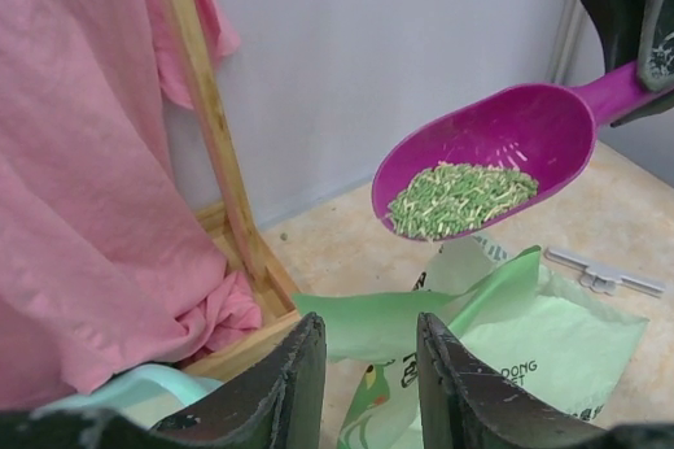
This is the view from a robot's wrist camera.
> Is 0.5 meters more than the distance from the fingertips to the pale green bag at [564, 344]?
Yes
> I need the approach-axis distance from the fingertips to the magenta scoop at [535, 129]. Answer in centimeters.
14.0 centimeters
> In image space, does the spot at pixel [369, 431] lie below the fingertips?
Yes
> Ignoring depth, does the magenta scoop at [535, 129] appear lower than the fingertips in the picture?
No
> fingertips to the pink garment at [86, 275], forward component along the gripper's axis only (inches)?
5.7 inches
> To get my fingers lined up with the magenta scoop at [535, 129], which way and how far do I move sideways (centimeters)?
Right by 8.5 centimeters
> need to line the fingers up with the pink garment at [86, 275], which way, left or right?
Left
